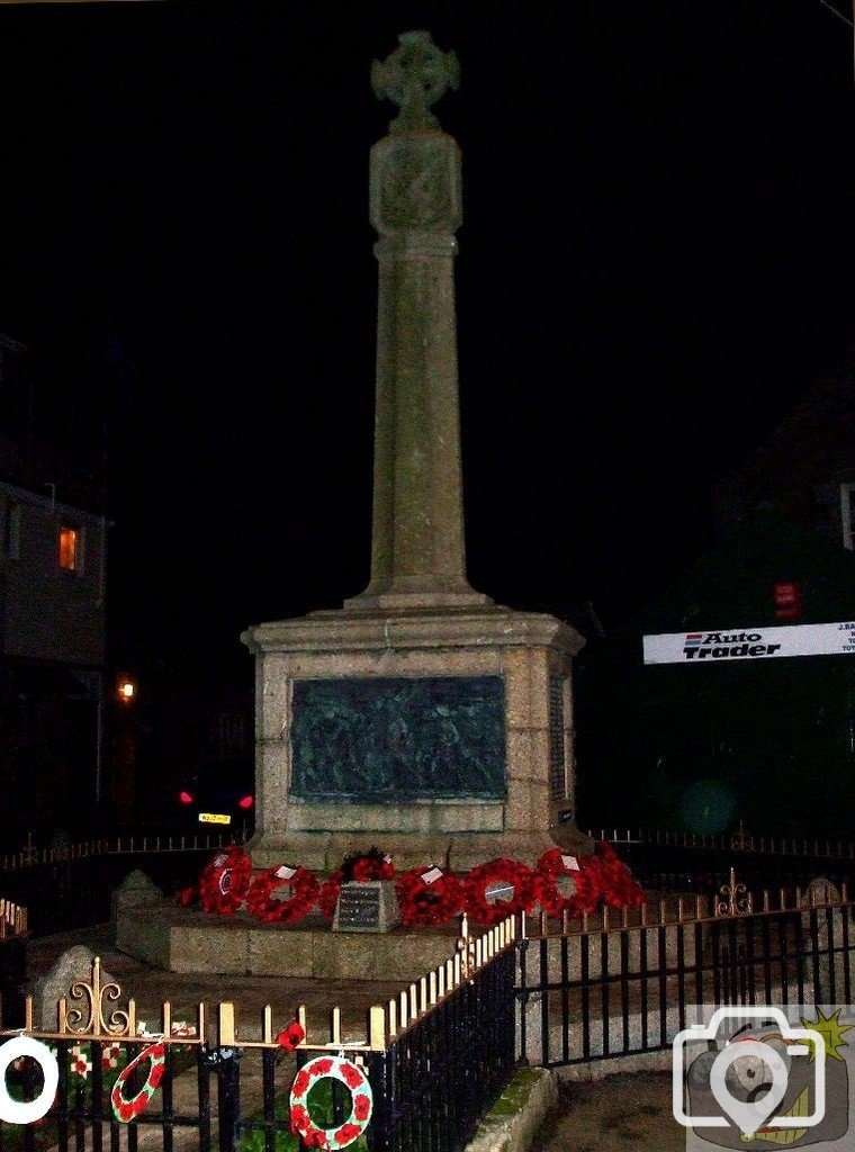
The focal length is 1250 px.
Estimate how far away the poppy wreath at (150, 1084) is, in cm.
499.2
